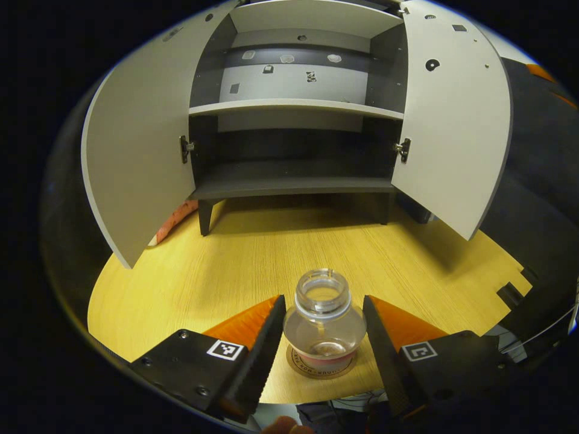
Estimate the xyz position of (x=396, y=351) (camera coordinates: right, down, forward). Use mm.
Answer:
(48, 76, 61)

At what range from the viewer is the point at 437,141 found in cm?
22.0

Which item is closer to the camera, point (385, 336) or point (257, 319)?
point (385, 336)

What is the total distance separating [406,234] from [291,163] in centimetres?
34.5

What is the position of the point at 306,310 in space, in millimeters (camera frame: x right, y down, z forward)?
(7, 62, 101)

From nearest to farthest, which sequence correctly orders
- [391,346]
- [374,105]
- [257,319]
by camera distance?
[391,346]
[257,319]
[374,105]

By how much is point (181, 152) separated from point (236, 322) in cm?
30.3

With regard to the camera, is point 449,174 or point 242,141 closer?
point 449,174

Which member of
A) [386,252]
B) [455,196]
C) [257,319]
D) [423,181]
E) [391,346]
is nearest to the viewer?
[391,346]

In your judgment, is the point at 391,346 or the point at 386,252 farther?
the point at 386,252

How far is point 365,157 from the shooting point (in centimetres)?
50.4

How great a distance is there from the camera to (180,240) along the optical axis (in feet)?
1.272

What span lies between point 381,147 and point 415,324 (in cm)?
44.9

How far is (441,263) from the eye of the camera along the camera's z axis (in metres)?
0.286

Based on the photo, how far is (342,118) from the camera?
0.489 m

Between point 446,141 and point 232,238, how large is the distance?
1.453 ft

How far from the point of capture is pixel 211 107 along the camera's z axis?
10.68 inches

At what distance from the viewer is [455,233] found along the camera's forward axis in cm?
36.0

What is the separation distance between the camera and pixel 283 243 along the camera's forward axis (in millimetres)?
375

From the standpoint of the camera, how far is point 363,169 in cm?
44.6

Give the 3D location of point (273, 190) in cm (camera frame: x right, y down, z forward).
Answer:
(-2.9, -5.4, 33.9)

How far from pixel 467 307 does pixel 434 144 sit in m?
0.328

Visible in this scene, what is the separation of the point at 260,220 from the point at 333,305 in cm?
36.7
